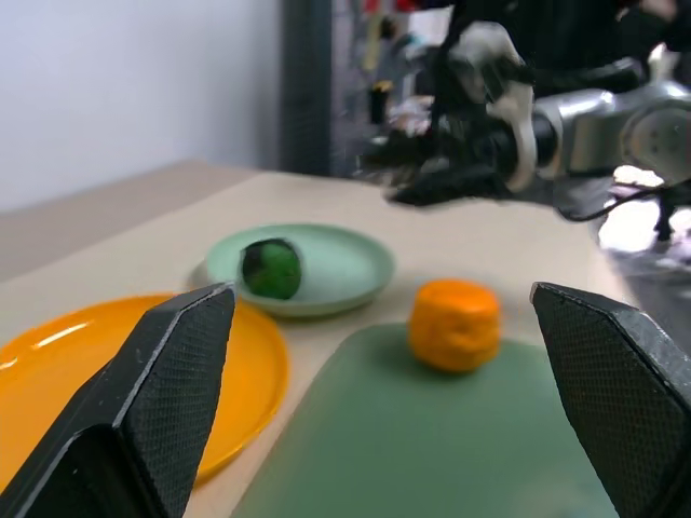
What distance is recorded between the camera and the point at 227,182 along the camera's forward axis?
798 millimetres

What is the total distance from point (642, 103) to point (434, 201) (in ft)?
0.515

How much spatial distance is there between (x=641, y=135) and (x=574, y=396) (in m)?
0.286

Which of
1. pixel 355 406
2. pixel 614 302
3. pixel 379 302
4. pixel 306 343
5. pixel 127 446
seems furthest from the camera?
pixel 379 302

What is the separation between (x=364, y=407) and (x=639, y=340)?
0.754 ft

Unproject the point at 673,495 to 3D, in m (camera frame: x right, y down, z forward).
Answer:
(0.048, 0.034, 0.061)

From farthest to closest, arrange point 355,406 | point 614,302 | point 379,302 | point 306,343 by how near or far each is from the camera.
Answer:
point 379,302 → point 306,343 → point 355,406 → point 614,302

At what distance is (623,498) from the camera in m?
0.068

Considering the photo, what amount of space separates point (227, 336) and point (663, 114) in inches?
12.89

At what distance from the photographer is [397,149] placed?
0.338 meters

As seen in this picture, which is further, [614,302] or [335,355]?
[335,355]

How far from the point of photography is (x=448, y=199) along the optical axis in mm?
311

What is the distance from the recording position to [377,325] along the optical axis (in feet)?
1.209

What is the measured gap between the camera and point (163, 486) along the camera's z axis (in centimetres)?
6.3

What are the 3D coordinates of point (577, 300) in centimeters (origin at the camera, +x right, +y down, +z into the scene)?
(4.5, 0.8, 8.2)

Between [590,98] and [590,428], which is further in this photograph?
[590,98]

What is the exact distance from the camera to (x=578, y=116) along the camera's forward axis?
30.1cm

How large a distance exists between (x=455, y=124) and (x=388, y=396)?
197 millimetres

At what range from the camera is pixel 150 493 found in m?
0.061

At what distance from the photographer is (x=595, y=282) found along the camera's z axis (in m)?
0.474

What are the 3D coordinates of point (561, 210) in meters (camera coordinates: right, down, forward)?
(0.185, -0.043, 0.362)

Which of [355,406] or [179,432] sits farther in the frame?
[355,406]

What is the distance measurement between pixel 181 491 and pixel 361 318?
31.6 centimetres
